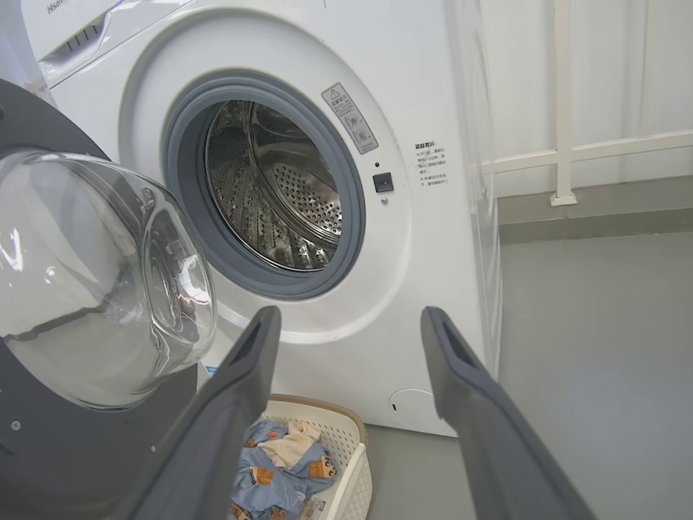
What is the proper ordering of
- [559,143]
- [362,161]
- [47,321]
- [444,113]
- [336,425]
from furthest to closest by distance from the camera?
[559,143], [336,425], [362,161], [444,113], [47,321]

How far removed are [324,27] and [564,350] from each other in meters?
0.679

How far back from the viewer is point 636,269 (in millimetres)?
825

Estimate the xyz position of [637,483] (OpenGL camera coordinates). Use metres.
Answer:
(0.379, -0.291, -0.449)

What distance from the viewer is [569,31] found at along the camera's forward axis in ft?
2.704

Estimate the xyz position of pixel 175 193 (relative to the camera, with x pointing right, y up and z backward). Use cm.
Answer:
(-25.3, 9.7, -51.9)

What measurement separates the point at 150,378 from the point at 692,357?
81.7 centimetres

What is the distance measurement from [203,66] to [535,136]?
0.913 meters

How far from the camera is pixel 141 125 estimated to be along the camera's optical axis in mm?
497

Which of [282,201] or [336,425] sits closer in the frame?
[336,425]

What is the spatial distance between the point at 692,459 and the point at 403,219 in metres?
0.503

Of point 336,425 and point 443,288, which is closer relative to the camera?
point 443,288

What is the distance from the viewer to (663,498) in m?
0.426

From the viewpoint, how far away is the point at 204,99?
43.2 centimetres

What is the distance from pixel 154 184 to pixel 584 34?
1034 millimetres

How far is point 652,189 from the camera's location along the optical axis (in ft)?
3.191

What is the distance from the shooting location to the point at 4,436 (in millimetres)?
217

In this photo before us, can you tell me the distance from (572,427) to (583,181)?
0.812 meters

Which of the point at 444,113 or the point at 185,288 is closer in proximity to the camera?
the point at 444,113

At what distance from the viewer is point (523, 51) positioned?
35.78 inches

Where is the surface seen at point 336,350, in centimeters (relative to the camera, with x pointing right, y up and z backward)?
(-1.6, -14.2, -55.2)

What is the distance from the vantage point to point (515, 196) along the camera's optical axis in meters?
1.129

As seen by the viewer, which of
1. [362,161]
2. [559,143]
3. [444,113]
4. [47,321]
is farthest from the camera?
[559,143]
